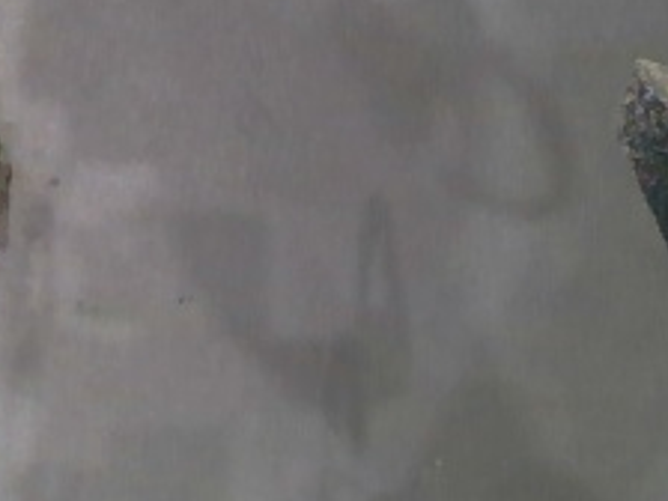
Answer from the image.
Question: Is the camera more than 0.2 metres away from point x=529, y=460?
(1) Yes
(2) No
Answer: (1)

Question: From the camera, how far is point x=153, y=37?
(1) 0.805 metres
(2) 0.276 metres
(3) 0.471 metres
Answer: (2)

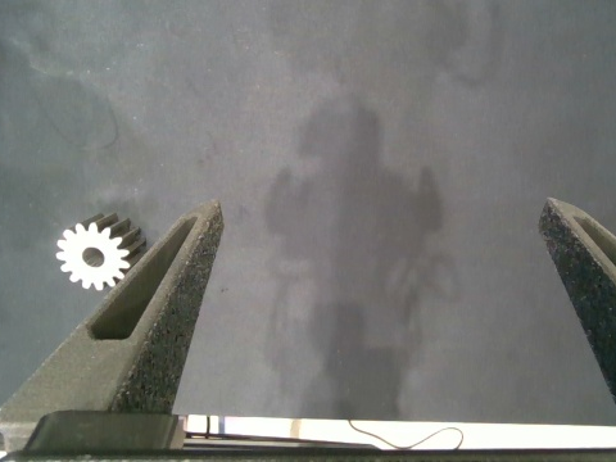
Question: Is the camera more than 0.18 metres away from point x=589, y=198?
(1) No
(2) Yes
Answer: (2)

Question: From the camera, how far is point x=501, y=326?
(1) 0.339 metres
(2) 0.193 metres
Answer: (1)

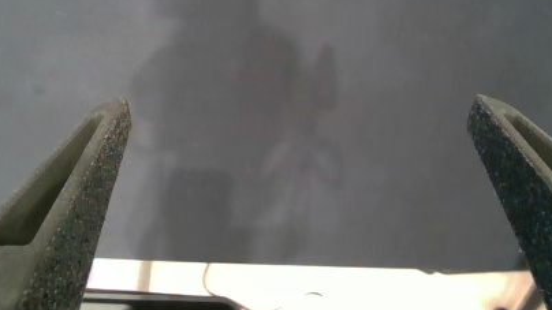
Question: Is the camera more than 0.15 metres away from point x=407, y=198?
(1) No
(2) Yes
Answer: (2)

Question: From the camera, how far is point x=297, y=60?
(1) 0.182 metres
(2) 0.116 metres
(3) 0.445 metres
(4) 0.285 metres
Answer: (4)

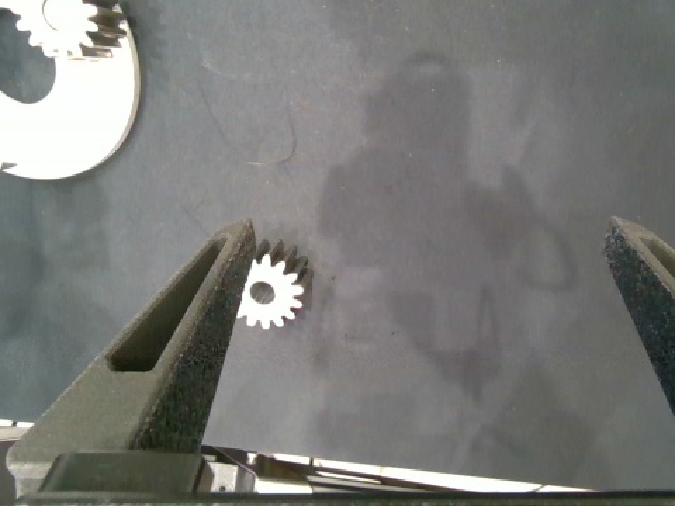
Question: Is the camera more than 0.1 metres away from point x=16, y=66?
(1) Yes
(2) No
Answer: (1)

Question: From the camera, how far is point x=266, y=226?
(1) 0.302 metres
(2) 0.081 metres
(3) 0.042 metres
(4) 0.157 metres
Answer: (1)

